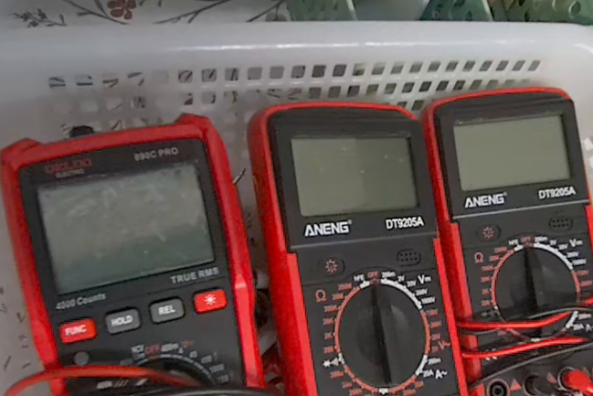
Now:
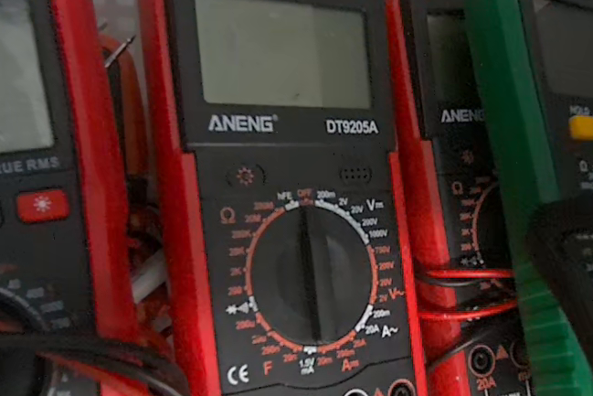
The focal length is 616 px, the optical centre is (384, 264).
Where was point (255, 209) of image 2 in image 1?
[339, 290]
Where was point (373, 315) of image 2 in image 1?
[428, 363]
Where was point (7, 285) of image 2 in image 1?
[189, 355]
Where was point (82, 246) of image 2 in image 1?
[235, 326]
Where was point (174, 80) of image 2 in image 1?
[280, 202]
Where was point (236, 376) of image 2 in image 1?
out of view
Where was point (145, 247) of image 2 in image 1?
[261, 322]
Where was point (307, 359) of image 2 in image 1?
out of view
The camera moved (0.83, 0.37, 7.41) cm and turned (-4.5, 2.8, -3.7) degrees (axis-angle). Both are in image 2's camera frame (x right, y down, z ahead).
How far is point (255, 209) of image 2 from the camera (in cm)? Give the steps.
Same point in image 1: (339, 290)
Lens distortion: small
With the camera's turn undone = (339, 290) rotated by (4.5, -2.8, 3.7) degrees = (309, 238)
Shift in x = 309 - 255 = 54 px
Pixels from centre = 309 - 384 = -75 px
Depth = (focal length * move right - pixels from centre * move ahead) / shift = (616 * 0.83 - (-75) * 7.41) / 54 = (511.28 - (-555.75)) / 54 = 1067.03 / 54 = 19.8 cm
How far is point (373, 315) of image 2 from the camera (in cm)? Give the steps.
Same point in image 1: (428, 363)
Lens distortion: small, but non-square pixels can throw off triangulation
Depth by eye ~ 21.7 cm
